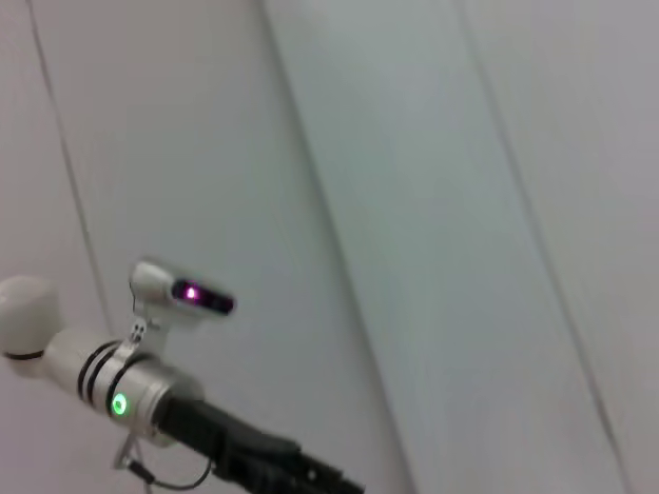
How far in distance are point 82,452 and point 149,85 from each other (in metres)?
0.551

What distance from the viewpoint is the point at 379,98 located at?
916 millimetres

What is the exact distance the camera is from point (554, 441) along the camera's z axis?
0.749 metres

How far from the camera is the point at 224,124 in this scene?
1041 mm

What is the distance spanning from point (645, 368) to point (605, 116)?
0.257 metres

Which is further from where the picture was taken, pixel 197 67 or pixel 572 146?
pixel 197 67

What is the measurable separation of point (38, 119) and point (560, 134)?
0.723m

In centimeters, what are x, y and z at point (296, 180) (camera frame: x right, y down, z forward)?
(-5.4, -11.1, 106.2)

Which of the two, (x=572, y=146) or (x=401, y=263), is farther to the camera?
(x=401, y=263)

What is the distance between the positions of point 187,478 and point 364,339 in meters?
0.335

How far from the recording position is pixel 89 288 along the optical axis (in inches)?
36.12

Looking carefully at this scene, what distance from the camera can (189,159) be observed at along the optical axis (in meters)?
1.010

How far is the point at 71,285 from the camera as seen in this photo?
91.0 cm

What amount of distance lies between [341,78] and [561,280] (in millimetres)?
466

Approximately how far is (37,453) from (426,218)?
0.598 metres

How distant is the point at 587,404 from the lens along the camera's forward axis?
2.315 feet

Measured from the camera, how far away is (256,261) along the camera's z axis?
39.83 inches

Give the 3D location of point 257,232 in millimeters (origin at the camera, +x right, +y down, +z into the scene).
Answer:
(-115, -24, 1023)

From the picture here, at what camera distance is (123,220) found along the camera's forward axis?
37.64 inches

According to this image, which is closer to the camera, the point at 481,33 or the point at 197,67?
the point at 481,33

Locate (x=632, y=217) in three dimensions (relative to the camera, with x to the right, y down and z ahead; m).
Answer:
(0.299, -0.029, 0.634)
